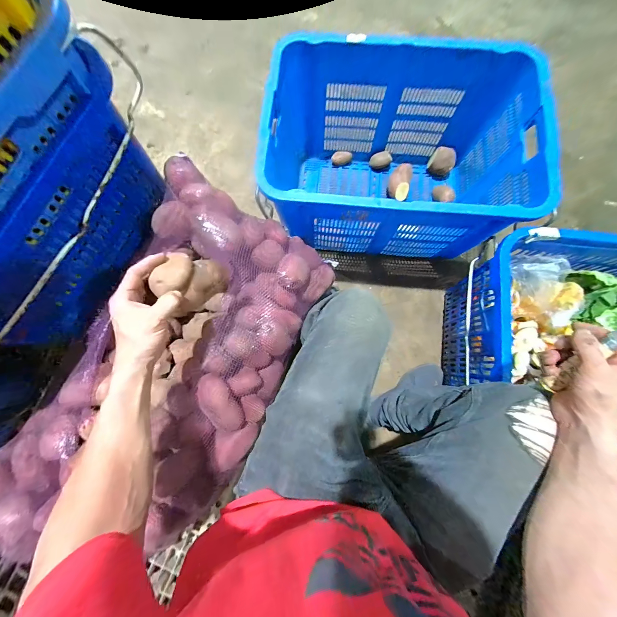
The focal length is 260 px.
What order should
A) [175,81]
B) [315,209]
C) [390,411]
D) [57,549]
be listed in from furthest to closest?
[175,81]
[315,209]
[390,411]
[57,549]

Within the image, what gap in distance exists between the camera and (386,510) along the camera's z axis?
385mm

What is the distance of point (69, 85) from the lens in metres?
0.406

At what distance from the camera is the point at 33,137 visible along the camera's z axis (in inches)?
15.47

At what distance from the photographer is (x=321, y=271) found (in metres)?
0.616

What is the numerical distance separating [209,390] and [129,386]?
0.170 m

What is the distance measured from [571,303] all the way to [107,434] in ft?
3.010

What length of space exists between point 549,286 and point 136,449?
2.856 feet

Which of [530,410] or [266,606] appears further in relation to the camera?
[530,410]

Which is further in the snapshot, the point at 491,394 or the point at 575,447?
the point at 491,394

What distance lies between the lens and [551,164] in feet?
1.928

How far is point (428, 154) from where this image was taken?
0.963 m

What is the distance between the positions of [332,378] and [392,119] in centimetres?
91.8

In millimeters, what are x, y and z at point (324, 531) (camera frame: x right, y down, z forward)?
(17, 235, 277)

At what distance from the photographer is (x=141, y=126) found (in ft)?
3.437

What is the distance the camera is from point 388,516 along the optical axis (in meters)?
0.382

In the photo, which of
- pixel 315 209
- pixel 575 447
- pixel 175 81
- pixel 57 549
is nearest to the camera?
pixel 57 549

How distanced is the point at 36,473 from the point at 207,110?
51.29 inches

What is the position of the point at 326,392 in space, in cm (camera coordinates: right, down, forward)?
(2.5, 11.9, 37.4)

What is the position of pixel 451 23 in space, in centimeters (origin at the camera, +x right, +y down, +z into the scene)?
(61.6, -122.7, 113.2)

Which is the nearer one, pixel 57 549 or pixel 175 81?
pixel 57 549

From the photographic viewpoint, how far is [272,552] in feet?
0.780

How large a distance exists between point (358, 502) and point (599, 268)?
2.834 feet
